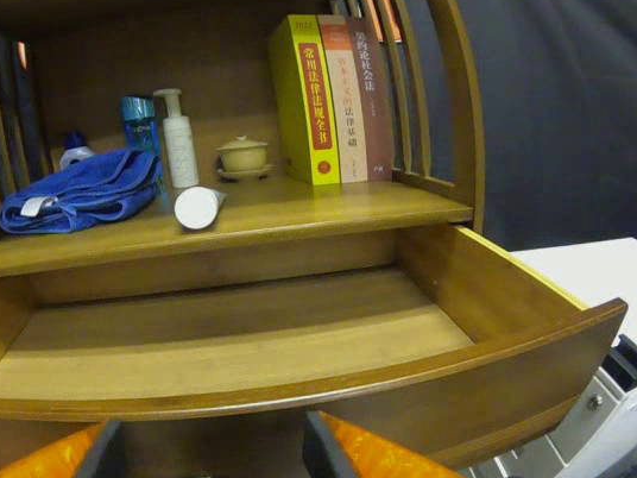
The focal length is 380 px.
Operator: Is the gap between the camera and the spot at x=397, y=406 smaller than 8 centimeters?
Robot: No.
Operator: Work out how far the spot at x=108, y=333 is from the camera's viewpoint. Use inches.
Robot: 14.7 inches.
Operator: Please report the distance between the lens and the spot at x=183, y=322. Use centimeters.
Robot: 40.4 centimeters.
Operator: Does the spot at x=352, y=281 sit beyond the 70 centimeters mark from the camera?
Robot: No.
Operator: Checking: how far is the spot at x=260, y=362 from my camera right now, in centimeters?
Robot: 34.1 centimeters.
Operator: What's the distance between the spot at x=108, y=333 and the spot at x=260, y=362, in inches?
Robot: 7.3 inches.
